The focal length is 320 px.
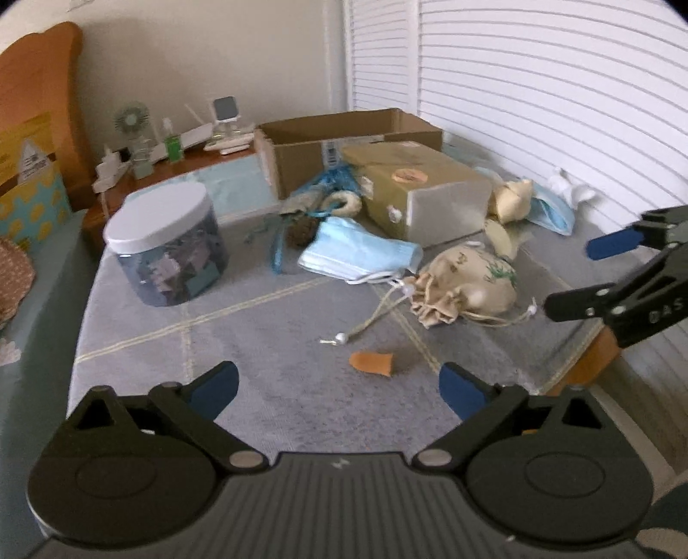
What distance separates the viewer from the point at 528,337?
187mm

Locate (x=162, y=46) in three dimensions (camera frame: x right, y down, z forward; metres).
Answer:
(-0.523, -0.708, 0.627)

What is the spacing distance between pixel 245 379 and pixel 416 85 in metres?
0.62

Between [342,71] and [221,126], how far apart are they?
0.46 m

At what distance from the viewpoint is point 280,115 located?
0.91m

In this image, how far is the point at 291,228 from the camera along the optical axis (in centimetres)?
26.0

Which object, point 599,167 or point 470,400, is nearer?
point 470,400

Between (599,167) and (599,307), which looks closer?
(599,307)

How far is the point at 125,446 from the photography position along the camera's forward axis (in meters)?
0.05

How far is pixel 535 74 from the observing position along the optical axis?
0.30 meters

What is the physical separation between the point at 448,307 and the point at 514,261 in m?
0.12

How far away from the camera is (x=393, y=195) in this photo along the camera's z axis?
248mm

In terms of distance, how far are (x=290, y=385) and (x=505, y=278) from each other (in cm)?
15.1

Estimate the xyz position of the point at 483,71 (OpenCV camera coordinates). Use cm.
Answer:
(22.1, -33.7, 37.9)

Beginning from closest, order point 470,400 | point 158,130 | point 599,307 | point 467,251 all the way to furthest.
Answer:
point 470,400 → point 599,307 → point 467,251 → point 158,130

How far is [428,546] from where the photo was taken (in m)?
0.04

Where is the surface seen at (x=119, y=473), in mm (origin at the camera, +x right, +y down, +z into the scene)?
(-45, 37, 45)

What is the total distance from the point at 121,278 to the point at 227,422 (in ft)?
0.67

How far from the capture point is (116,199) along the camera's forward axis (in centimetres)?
57.3

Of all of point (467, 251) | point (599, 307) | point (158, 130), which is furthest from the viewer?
point (158, 130)

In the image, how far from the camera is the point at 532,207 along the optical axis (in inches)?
11.21
